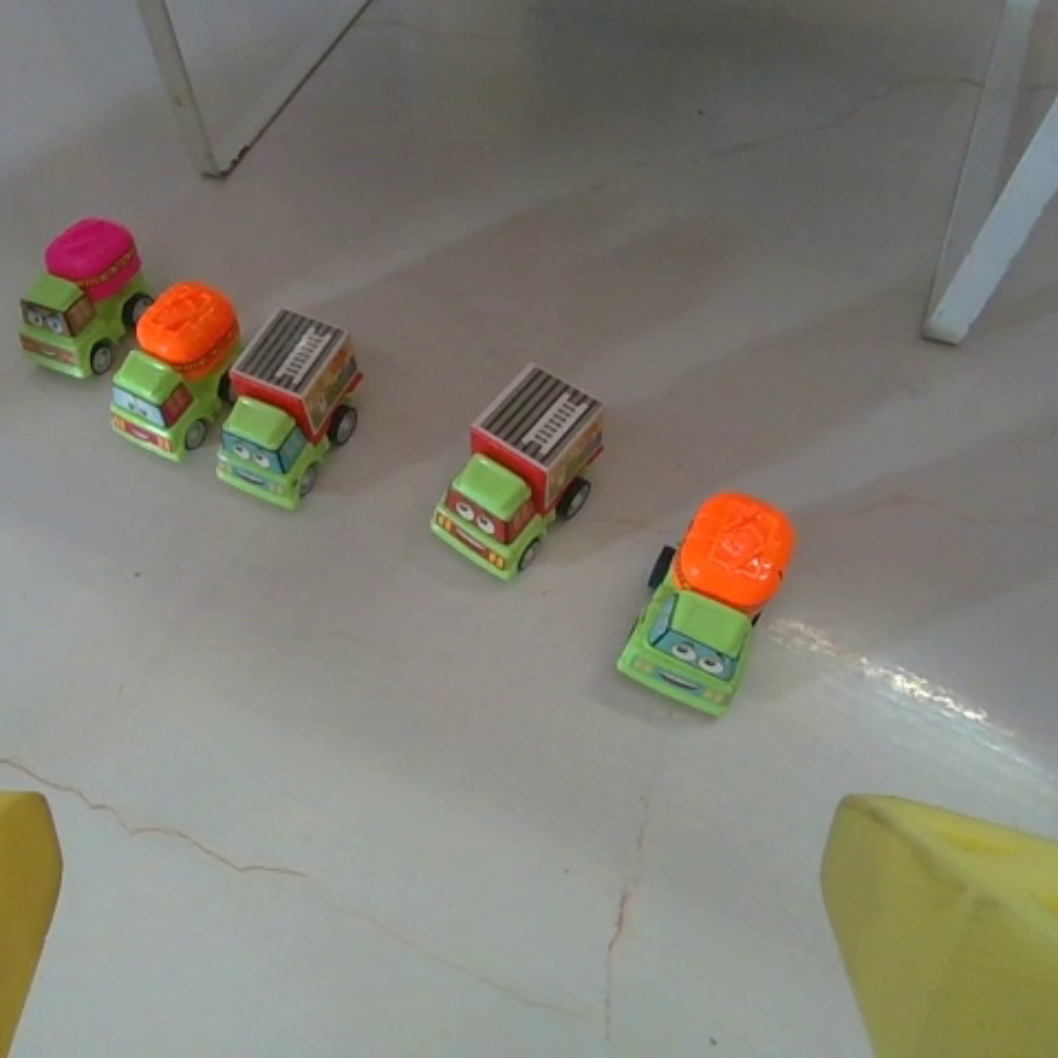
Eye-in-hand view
Prompt: As seen in the frame, should the truck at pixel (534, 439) be carried up or down to reach the orange-topped toy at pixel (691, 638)?
Response: Down

Prompt: Horizontal centring check: should the orange-topped toy move left or right, with the camera held still?
Response: Left

